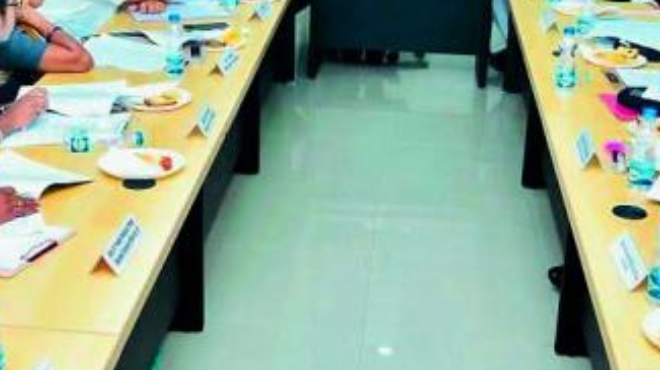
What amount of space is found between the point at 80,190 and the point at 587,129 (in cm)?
136

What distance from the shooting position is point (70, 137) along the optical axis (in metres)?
2.72

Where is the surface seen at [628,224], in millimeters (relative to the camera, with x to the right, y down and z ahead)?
(628, 84, 2445)

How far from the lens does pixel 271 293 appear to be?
348 centimetres

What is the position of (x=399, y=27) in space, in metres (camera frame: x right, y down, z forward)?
(0.34, -0.77, 5.70)

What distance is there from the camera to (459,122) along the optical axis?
514cm

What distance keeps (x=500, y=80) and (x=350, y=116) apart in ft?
3.37

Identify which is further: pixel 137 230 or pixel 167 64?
pixel 167 64

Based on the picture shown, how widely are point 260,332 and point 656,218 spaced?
123cm

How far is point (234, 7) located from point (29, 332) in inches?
102

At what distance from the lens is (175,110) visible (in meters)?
3.08

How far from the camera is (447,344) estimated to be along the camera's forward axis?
3.22 m

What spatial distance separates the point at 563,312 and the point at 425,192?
1.27 m

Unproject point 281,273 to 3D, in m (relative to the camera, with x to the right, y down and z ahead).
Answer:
(-0.15, 0.28, 3.61)

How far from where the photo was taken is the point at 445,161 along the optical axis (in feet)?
15.3

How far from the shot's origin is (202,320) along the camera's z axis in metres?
3.21

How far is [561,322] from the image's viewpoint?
3.14m

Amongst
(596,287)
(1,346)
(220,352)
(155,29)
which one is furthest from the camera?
(155,29)

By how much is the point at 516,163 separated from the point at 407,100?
0.92 meters

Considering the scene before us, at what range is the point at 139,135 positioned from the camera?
9.23ft

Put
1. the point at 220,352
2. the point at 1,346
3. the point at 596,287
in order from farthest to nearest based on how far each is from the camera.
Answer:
the point at 220,352 > the point at 596,287 > the point at 1,346

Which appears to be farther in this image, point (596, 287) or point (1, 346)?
point (596, 287)
